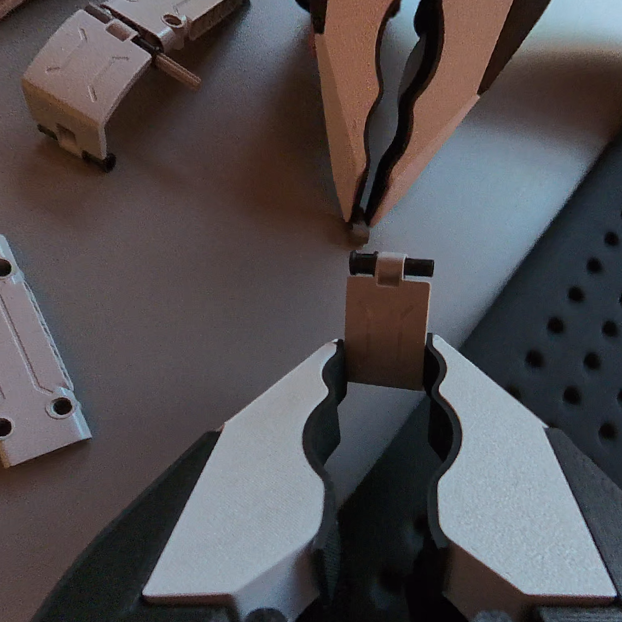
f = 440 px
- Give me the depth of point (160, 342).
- 17.1 cm
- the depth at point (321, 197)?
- 20.5 cm
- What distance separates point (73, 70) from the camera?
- 17.3 cm
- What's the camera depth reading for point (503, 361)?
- 17.3 cm
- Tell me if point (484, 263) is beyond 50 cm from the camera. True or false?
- false
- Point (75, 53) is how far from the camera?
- 17.4 cm
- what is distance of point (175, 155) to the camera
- 19.8 cm
